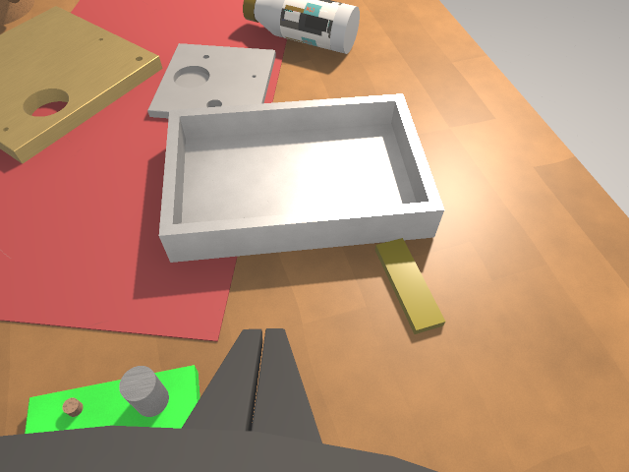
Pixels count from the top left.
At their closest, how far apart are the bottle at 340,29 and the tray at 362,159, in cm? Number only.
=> 10.1
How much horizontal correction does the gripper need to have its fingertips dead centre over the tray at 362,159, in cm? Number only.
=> 22.9
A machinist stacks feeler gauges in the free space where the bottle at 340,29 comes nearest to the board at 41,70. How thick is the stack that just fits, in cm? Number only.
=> 10.6
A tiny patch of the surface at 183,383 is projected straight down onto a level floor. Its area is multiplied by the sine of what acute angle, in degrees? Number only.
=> 90
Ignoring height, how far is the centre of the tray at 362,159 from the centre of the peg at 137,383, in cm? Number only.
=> 20.3
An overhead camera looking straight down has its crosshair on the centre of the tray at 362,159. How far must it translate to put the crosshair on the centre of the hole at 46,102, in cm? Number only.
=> 25.0
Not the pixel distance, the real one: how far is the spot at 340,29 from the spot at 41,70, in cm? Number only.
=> 29.9
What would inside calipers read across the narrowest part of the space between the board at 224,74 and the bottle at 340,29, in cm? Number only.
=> 2.2
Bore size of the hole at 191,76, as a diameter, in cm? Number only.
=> 3.6
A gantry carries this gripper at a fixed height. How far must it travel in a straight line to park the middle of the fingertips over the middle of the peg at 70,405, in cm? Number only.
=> 13.5
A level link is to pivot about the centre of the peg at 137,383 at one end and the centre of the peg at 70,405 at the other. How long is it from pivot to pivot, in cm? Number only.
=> 4.5
